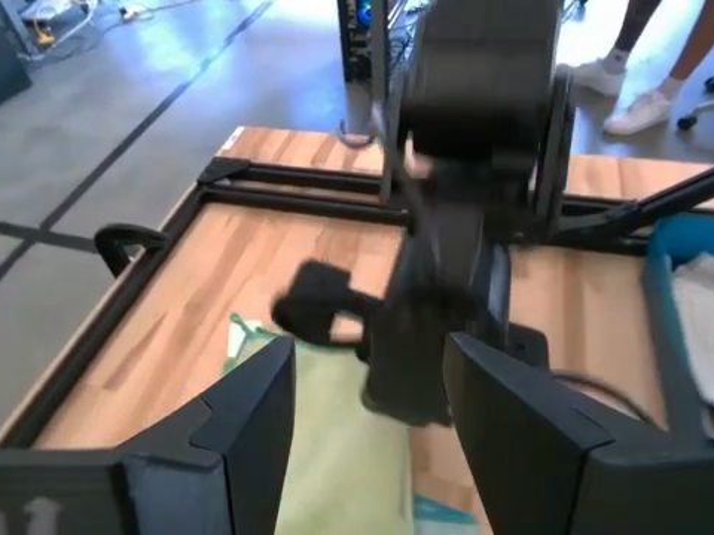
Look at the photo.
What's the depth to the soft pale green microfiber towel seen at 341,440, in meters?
0.430 m
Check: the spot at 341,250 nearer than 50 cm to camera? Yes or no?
no
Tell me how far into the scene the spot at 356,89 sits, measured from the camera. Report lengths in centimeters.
264.0 cm
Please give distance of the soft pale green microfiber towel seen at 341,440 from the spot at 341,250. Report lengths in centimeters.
24.1 cm
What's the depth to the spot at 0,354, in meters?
1.543 m
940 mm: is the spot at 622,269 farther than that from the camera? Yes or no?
no
